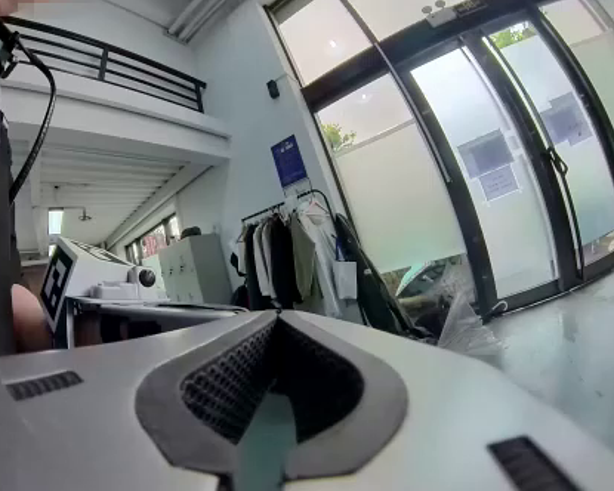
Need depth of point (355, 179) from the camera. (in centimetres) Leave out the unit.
212.8
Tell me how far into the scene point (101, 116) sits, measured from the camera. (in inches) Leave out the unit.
45.1
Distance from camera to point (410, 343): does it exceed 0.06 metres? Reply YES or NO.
YES
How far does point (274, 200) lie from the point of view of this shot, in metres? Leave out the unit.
2.154
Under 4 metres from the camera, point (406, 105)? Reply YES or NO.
YES
